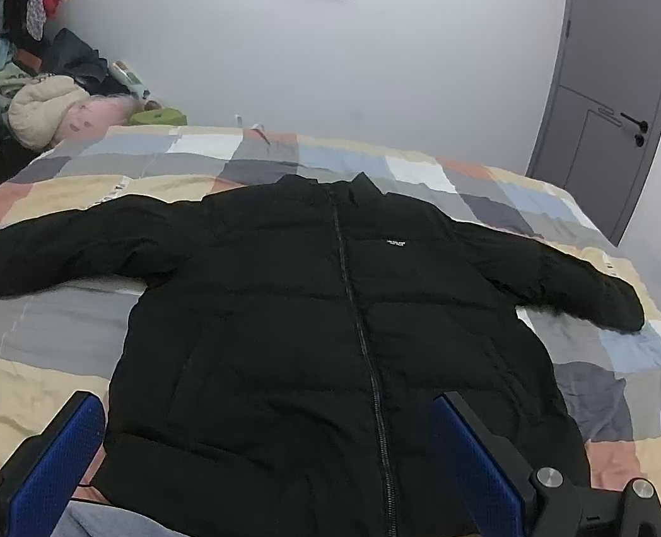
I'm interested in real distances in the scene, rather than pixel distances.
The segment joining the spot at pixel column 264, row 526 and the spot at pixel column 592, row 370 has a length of 57.0 cm.
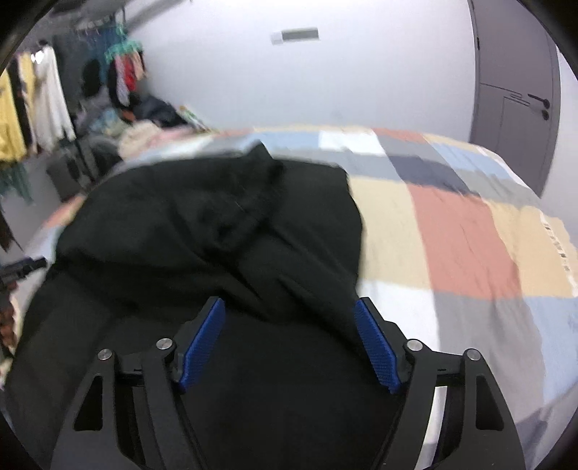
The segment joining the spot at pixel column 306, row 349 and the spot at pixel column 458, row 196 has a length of 39.7 cm.
